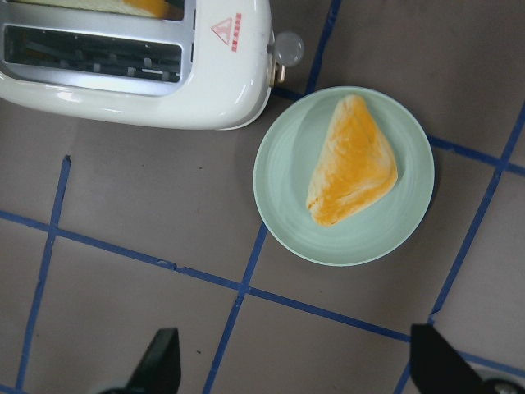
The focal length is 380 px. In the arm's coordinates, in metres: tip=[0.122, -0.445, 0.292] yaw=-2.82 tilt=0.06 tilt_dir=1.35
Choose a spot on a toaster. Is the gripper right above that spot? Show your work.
Toaster: pixel (199, 69)
Going straight down, the gripper lands at: (282, 211)
Offset right in the image ≈ -0.061 m
Offset up in the image ≈ 0.134 m
Image right, in the arm's axes = (cos(yaw), sin(yaw)) = (cos(-2.82), sin(-2.82)) = (-0.949, -0.316)
Image up, in the arm's axes = (-sin(yaw), cos(yaw)) = (0.316, -0.949)
Move = offset right · image right + offset up · image up = -0.061 · (-0.949, -0.316) + 0.134 · (0.316, -0.949) = (0.100, -0.108) m
New position = tip + move = (0.122, -0.445) + (0.100, -0.108) = (0.222, -0.553) m
Distance to move = √(0.100² + (-0.108)²) = 0.147 m
Lined up (within 0.02 m)? 0.147 ≥ 0.02, so no
